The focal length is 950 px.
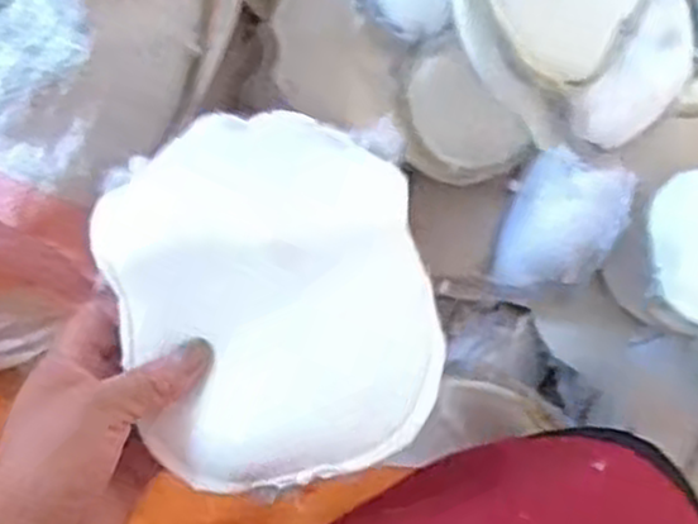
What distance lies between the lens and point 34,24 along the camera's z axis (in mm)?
475

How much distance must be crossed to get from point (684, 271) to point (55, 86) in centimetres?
37.4

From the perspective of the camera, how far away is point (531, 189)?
624mm

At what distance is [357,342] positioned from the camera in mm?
425

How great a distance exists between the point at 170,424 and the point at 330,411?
2.93 inches

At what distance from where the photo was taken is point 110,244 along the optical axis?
44.2 centimetres

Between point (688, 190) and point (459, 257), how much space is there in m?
0.155

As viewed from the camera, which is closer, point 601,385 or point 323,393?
point 323,393

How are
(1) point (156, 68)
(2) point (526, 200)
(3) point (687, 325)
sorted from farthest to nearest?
(2) point (526, 200) → (3) point (687, 325) → (1) point (156, 68)

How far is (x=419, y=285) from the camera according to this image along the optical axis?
1.405 ft

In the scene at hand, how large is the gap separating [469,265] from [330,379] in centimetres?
24.3

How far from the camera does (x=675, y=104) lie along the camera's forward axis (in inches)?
24.64

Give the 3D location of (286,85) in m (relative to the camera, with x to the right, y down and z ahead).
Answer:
(-0.039, -0.110, 0.596)

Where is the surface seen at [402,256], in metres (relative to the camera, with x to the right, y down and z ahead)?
(0.024, -0.003, 0.425)

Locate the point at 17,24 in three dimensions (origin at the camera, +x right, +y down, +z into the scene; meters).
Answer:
(-0.165, -0.118, 0.477)

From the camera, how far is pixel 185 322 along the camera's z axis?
44.2cm

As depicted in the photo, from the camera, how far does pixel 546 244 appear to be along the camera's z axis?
24.31 inches

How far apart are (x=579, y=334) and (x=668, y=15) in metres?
0.218

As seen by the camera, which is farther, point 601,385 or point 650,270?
point 601,385

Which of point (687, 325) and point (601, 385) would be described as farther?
point (601, 385)

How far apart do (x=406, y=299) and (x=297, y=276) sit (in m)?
0.049

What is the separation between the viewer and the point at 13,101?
47.8 centimetres

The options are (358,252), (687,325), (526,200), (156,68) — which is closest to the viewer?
(358,252)
